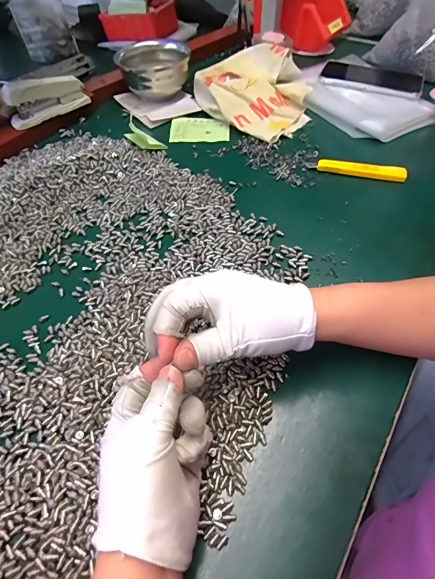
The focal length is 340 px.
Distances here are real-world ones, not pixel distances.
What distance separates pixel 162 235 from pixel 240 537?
1.015 feet

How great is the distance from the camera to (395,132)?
0.506 m

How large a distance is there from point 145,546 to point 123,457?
0.048 meters

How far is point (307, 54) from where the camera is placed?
707 mm

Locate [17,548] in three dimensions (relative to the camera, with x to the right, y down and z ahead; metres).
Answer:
(-0.139, 0.181, 0.239)

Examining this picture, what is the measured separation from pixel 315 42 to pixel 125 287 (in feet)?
2.195

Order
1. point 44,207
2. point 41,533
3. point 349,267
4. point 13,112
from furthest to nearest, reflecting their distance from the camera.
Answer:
point 13,112, point 44,207, point 349,267, point 41,533

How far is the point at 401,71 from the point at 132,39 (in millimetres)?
553

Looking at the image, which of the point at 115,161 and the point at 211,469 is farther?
the point at 115,161

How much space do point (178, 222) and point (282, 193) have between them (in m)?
0.143

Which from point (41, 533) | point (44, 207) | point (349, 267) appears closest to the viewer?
point (41, 533)

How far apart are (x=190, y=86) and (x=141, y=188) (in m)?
0.293

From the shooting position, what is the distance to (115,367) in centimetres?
31.1

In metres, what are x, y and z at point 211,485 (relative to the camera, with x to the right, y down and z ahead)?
(-0.005, 0.146, 0.255)

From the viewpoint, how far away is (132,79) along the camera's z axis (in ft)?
1.870

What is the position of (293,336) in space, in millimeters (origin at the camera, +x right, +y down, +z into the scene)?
(55, 34, 246)

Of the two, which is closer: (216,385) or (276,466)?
(276,466)

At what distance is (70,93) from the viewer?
55.1 centimetres

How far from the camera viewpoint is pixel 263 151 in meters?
0.508

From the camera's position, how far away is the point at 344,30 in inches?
30.14

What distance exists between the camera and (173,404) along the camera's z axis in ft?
0.725

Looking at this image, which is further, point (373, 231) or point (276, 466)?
point (373, 231)

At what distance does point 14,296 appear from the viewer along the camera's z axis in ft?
1.216
